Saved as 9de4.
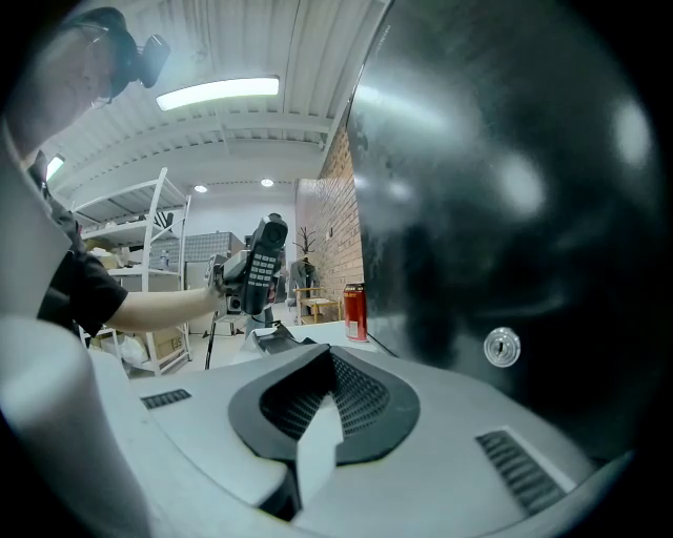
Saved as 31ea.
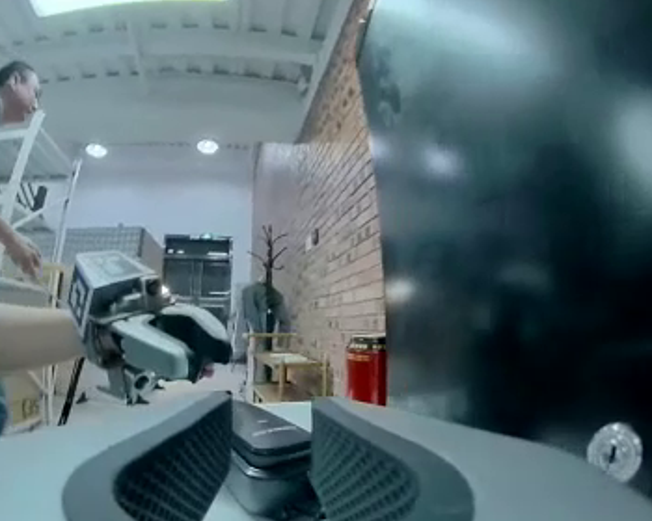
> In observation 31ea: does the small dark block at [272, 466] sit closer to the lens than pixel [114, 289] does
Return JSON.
{"value": true}
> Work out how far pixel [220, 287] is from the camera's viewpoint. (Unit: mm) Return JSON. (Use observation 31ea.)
{"value_mm": 4301}
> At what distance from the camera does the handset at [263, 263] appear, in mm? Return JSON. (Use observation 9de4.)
{"value_mm": 254}
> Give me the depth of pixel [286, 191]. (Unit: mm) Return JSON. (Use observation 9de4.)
{"value_mm": 3949}
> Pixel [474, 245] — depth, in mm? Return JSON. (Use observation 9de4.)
{"value_mm": 74}
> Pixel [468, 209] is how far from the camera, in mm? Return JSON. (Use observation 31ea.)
{"value_mm": 155}
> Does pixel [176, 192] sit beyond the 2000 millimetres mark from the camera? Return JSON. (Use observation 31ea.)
{"value": true}
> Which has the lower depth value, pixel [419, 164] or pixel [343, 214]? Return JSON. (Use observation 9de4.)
{"value": "pixel [419, 164]"}
